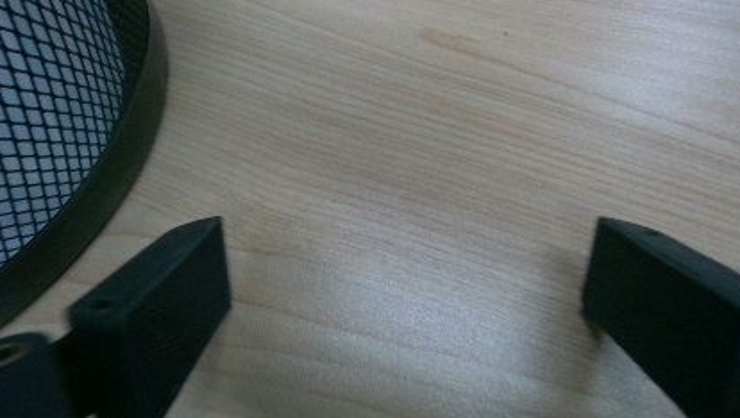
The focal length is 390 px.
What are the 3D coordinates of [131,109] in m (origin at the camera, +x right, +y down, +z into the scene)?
(-0.070, -0.029, 0.114)

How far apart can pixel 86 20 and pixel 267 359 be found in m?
0.113

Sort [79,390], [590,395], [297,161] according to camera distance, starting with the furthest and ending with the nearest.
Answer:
[297,161], [590,395], [79,390]

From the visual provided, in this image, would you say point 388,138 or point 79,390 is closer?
point 79,390

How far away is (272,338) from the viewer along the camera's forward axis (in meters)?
0.096

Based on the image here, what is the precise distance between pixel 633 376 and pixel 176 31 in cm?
17.7

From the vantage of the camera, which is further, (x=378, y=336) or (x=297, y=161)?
(x=297, y=161)

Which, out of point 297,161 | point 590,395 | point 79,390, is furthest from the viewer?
point 297,161

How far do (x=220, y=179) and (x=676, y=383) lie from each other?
0.114 m

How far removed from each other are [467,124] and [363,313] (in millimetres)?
66

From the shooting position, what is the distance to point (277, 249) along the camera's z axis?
10.6 centimetres

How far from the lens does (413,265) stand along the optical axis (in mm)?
103

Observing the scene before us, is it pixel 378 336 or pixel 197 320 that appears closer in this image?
pixel 197 320

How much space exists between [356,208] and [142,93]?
0.243 feet

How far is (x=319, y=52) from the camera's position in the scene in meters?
0.136

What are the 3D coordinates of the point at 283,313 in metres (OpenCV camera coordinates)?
(-0.022, 0.026, 0.098)

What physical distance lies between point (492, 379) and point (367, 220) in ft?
0.166

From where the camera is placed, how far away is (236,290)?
3.98 inches

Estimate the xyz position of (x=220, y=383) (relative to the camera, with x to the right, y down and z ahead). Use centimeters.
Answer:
(-3.5, 4.1, 9.2)

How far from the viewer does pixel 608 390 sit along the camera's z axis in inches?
3.54

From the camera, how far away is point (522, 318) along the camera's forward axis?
0.318 ft

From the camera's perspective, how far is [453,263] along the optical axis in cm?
10.3

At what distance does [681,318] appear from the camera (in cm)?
6.2
